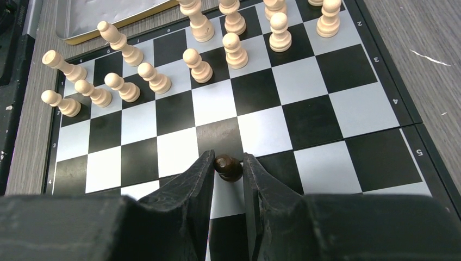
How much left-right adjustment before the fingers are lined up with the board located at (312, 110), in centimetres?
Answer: Right by 5.7 cm.
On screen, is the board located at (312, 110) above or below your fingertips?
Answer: Above.
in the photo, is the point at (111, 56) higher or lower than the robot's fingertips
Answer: Higher.
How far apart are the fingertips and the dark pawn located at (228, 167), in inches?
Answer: 0.4 in.
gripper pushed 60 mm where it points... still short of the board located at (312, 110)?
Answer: Nope.
